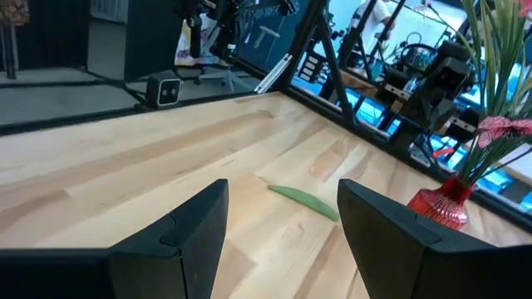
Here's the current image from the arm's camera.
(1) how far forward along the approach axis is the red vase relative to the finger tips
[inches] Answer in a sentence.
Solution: I'd say 7 inches.
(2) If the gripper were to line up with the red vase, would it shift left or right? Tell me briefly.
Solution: Right, judging by the image.
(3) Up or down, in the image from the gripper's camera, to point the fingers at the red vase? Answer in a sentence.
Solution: Go down.
